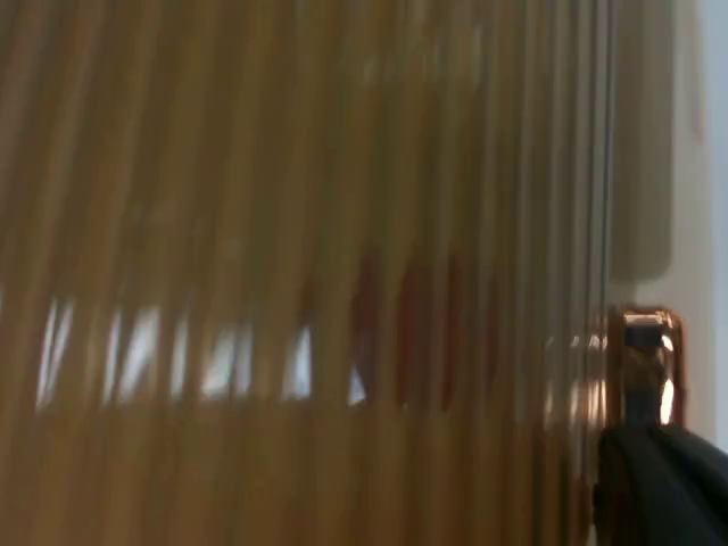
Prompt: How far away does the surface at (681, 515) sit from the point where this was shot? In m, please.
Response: 0.088 m

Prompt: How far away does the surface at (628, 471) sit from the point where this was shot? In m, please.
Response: 0.101 m

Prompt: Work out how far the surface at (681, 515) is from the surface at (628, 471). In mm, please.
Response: 13 mm

